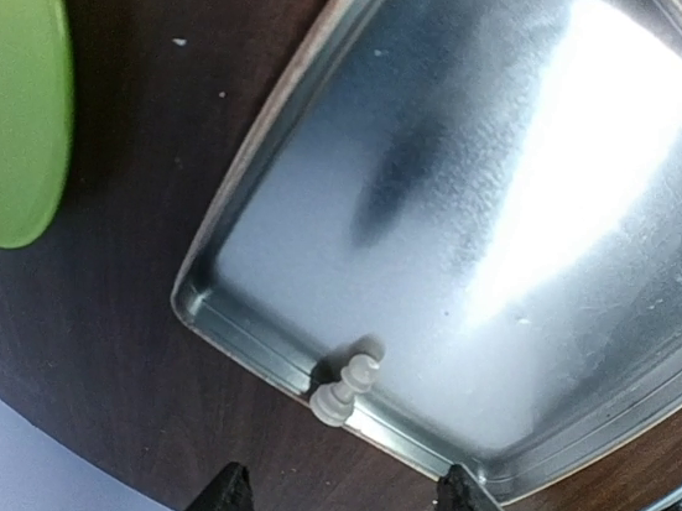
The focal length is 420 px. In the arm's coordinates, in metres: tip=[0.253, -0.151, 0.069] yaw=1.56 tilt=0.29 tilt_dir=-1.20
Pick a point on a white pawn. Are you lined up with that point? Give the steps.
White pawn: at (333, 399)
Where the gripper would land: (389, 340)
Offset right in the image ≈ -0.016 m
Offset up in the image ≈ -0.019 m
Image right, in the arm's axes = (cos(yaw), sin(yaw)) = (cos(1.56), sin(1.56)) = (0.011, 1.000)
Image up, in the arm's axes = (-sin(yaw), cos(yaw)) = (-1.000, 0.011)
Move = offset right × image right + offset up × image up = -0.016 × (0.011, 1.000) + (-0.019) × (-1.000, 0.011) = (0.019, -0.016) m
Goal = tip + move = (0.253, -0.151) + (0.019, -0.016) = (0.272, -0.167) m
Length of the move = √(0.019² + (-0.016)²) = 0.025 m
Lined up (within 0.02 m)? 0.025 ≥ 0.02, so no
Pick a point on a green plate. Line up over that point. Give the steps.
Green plate: at (3, 81)
Where the gripper would land: (389, 340)
Offset right in the image ≈ -0.153 m
Offset up in the image ≈ 0.098 m
Image right, in the arm's axes = (cos(yaw), sin(yaw)) = (cos(1.56), sin(1.56)) = (0.011, 1.000)
Image up, in the arm's axes = (-sin(yaw), cos(yaw)) = (-1.000, 0.011)
Move = offset right × image right + offset up × image up = -0.153 × (0.011, 1.000) + 0.098 × (-1.000, 0.011) = (-0.100, -0.152) m
Goal = tip + move = (0.253, -0.151) + (-0.100, -0.152) = (0.153, -0.303) m
Length of the move = √((-0.100)² + (-0.152)²) = 0.182 m
Lined up to begin with (within 0.02 m)? 0.182 ≥ 0.02, so no
